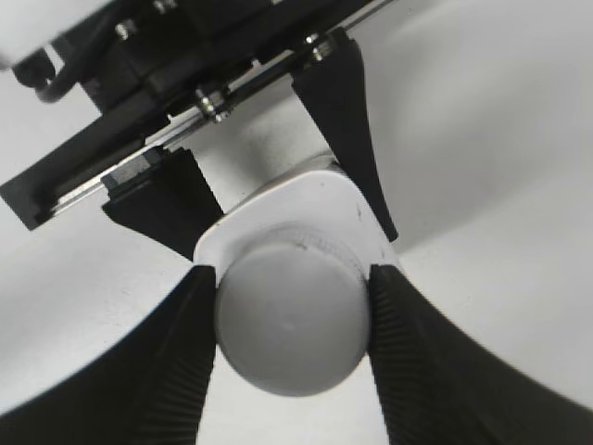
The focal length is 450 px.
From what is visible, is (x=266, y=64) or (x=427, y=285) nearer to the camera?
(x=266, y=64)

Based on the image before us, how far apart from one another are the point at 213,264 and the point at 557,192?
171mm

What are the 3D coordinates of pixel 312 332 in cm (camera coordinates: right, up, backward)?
(0.3, -2.8, -9.9)

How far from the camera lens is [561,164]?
21.4 centimetres

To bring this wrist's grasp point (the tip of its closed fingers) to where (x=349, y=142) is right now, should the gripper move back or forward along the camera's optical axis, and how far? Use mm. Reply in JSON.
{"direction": "forward", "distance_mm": 28}

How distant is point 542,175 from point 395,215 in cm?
7.0

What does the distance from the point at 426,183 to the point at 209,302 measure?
0.492ft

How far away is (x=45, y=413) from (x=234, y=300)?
0.144 feet

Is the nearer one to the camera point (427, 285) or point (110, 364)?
point (110, 364)

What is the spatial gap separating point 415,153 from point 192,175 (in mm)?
116

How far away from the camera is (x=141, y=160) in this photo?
151mm

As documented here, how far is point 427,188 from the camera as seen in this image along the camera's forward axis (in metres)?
0.226

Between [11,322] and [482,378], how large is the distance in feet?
0.948

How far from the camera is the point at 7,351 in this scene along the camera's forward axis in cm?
27.7

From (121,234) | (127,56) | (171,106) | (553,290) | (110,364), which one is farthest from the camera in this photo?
(121,234)

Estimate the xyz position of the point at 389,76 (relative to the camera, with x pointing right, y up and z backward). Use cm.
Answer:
(4.5, 6.4, -22.5)

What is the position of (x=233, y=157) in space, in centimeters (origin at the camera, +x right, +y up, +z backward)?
(-3.4, 2.6, -24.2)

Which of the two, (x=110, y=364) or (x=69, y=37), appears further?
(x=69, y=37)

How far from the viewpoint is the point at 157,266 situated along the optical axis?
25.4 centimetres

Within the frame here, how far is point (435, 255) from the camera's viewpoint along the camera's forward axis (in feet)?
0.748

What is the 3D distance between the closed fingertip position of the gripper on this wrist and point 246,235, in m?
0.023

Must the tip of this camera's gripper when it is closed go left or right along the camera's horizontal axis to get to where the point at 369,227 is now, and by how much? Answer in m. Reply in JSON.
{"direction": "right", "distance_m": 0.021}

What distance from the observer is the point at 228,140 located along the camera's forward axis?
0.242m

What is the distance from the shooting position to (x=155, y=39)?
0.370 ft

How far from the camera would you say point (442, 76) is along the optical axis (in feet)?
0.723

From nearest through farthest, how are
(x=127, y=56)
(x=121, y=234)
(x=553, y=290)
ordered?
1. (x=127, y=56)
2. (x=553, y=290)
3. (x=121, y=234)

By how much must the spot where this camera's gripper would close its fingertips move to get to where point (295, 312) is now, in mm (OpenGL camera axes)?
(0, 2, 22)
